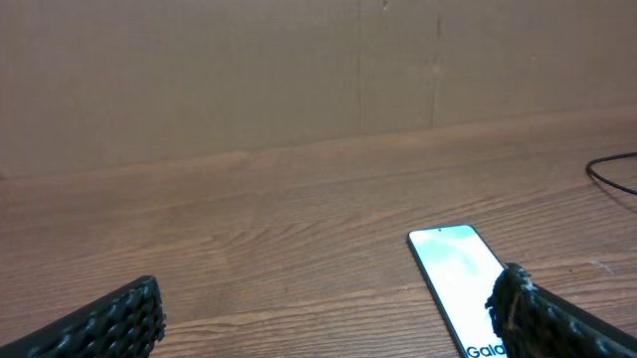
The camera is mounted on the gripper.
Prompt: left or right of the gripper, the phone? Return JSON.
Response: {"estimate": "right"}

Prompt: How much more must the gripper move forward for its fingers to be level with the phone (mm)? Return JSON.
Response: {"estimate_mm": 177}

